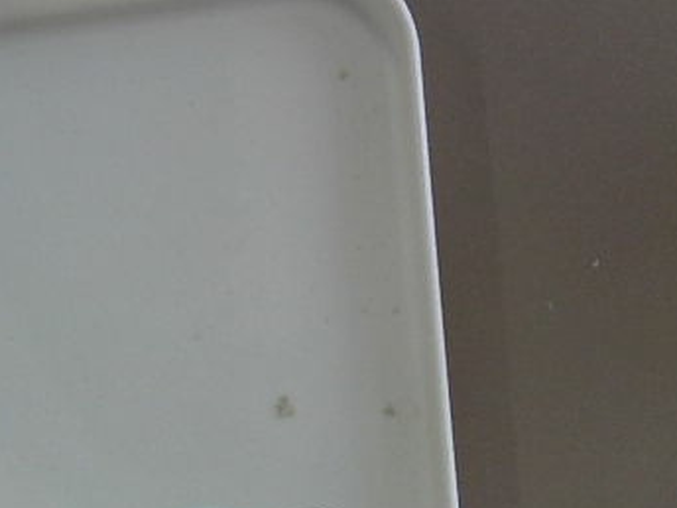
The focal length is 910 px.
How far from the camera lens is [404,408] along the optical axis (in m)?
0.257

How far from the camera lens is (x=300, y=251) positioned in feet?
0.857

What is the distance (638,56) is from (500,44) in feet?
0.120

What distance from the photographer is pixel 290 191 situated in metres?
0.262

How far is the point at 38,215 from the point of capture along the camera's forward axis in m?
0.269

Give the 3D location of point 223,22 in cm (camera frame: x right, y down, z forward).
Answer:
(-3.4, -6.7, 26.5)

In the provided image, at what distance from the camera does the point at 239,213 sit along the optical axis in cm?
26.3

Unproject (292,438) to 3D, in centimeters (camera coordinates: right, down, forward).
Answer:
(-1.3, 5.3, 26.0)

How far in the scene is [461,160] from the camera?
259mm

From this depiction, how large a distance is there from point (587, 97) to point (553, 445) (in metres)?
0.096

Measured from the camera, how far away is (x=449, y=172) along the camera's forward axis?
0.850 ft

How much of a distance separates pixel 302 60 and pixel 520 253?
3.24 inches

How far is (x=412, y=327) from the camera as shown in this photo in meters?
0.258

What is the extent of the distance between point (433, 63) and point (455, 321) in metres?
0.073

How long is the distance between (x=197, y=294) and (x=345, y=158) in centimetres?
5.8

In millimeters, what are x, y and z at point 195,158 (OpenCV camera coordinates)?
(-42, -28, 265)

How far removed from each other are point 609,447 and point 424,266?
7.0cm

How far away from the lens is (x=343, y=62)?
0.857 ft
